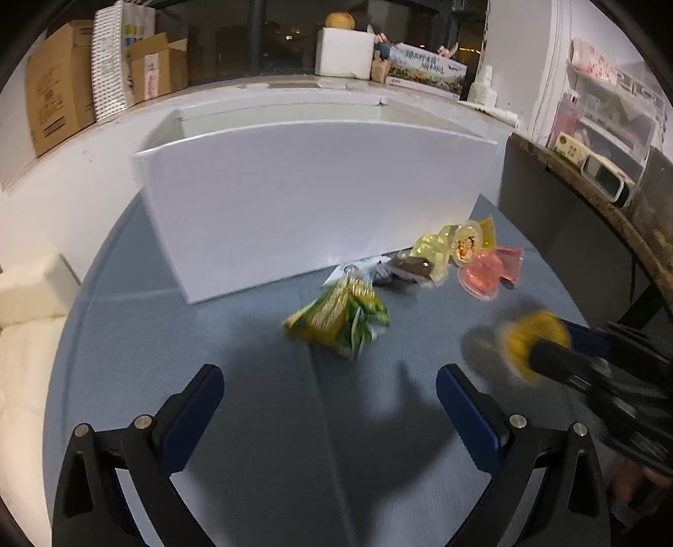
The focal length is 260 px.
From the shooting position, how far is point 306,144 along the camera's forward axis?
0.410ft

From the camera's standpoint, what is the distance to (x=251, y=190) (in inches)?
5.26

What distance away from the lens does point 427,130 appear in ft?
0.47

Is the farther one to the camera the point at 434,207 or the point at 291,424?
the point at 434,207

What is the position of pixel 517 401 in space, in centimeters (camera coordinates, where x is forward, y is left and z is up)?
(14.3, -13.8, -8.2)

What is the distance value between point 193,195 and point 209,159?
0.073 ft

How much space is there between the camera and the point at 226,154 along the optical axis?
111 mm

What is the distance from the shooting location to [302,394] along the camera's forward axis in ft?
0.47

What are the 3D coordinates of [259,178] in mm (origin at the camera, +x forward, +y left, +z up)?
(130, 40, 62)

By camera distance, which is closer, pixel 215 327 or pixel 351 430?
pixel 351 430

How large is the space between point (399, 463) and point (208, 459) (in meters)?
0.11

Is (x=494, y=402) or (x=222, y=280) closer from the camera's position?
(x=494, y=402)

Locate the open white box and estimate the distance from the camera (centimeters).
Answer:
(320, 202), 16.0 centimeters

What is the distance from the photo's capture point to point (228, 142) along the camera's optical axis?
4.19 inches

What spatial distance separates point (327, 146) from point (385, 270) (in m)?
0.10

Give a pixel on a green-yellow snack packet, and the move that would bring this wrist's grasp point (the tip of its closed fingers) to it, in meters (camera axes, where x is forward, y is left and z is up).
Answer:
(341,318), offset (0.015, -0.006, 0.019)

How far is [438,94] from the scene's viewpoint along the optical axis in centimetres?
62.3

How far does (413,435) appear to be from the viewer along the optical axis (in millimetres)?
131

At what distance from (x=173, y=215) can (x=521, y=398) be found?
266mm
